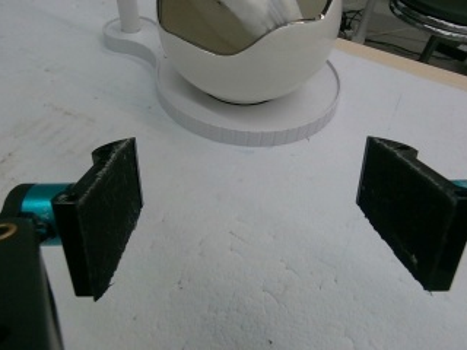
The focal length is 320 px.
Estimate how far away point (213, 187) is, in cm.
21.7
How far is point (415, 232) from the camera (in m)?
0.086
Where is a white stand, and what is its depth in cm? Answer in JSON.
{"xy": [273, 123], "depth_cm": 24.5}
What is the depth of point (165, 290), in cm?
16.9
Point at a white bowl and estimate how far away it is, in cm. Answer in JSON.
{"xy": [247, 69], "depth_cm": 20.3}
